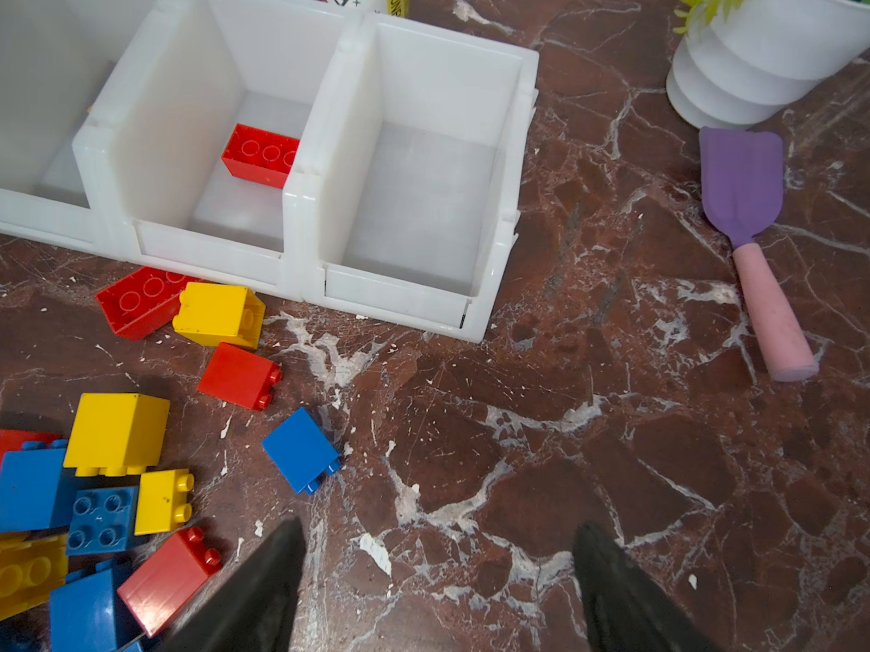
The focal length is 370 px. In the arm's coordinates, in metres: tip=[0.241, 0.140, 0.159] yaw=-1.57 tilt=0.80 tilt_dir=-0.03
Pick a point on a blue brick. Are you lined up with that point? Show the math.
Blue brick: pixel (94, 623)
Going straight down, the gripper lands at: (430, 492)
Error right in the image ~ -0.179 m
Error up in the image ~ -0.062 m
Image right, in the arm's axes = (cos(yaw), sin(yaw)) = (cos(-1.57), sin(-1.57)) = (0.001, -1.000)
Image up, in the arm's axes = (-sin(yaw), cos(yaw)) = (1.000, 0.001)
Move = error right * image right + error up * image up = -0.179 * (0.001, -1.000) + (-0.062) * (1.000, 0.001) = (-0.062, 0.179) m
New position = tip + move = (0.241, 0.140) + (-0.062, 0.179) = (0.179, 0.319) m
Distance to move = sqrt((-0.062)**2 + 0.179**2) = 0.189 m
Lined up (within 0.02 m)? 0.189 >= 0.02, so no
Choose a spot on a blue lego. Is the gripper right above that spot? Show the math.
Blue lego: pixel (300, 451)
Going straight down, the gripper lands at: (430, 492)
Error right in the image ~ -0.081 m
Error up in the image ~ 0.022 m
Image right, in the arm's axes = (cos(yaw), sin(yaw)) = (cos(-1.57), sin(-1.57)) = (0.001, -1.000)
Image up, in the arm's axes = (-sin(yaw), cos(yaw)) = (1.000, 0.001)
Move = error right * image right + error up * image up = -0.081 * (0.001, -1.000) + 0.022 * (1.000, 0.001) = (0.022, 0.081) m
New position = tip + move = (0.241, 0.140) + (0.022, 0.081) = (0.263, 0.221) m
Distance to move = sqrt(0.022**2 + 0.081**2) = 0.084 m
Lined up (within 0.02 m)? 0.084 >= 0.02, so no
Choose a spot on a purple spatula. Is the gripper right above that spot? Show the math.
Purple spatula: pixel (743, 157)
Going straight down, the gripper lands at: (430, 492)
Error right in the image ~ 0.259 m
Error up in the image ~ 0.248 m
Image right, in the arm's axes = (cos(yaw), sin(yaw)) = (cos(-1.57), sin(-1.57)) = (0.001, -1.000)
Image up, in the arm's axes = (-sin(yaw), cos(yaw)) = (1.000, 0.001)
Move = error right * image right + error up * image up = 0.259 * (0.001, -1.000) + 0.248 * (1.000, 0.001) = (0.248, -0.259) m
New position = tip + move = (0.241, 0.140) + (0.248, -0.259) = (0.489, -0.119) m
Distance to move = sqrt(0.248**2 + (-0.259)**2) = 0.359 m
Lined up (within 0.02 m)? 0.359 >= 0.02, so no
